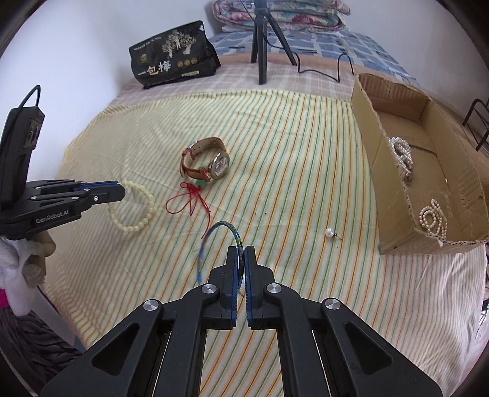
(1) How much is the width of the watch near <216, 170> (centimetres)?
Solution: I'd put it at 5.7 cm.
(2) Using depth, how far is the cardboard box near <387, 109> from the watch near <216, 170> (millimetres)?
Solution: Best guess: 306 mm.
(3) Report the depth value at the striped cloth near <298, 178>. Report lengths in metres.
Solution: Approximately 0.195 m.
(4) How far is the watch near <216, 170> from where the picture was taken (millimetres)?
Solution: About 204 mm.
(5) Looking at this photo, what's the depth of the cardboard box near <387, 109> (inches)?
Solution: That's 8.6 in.
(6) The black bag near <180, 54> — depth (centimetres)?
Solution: It's roughly 33.2 cm from the lens.
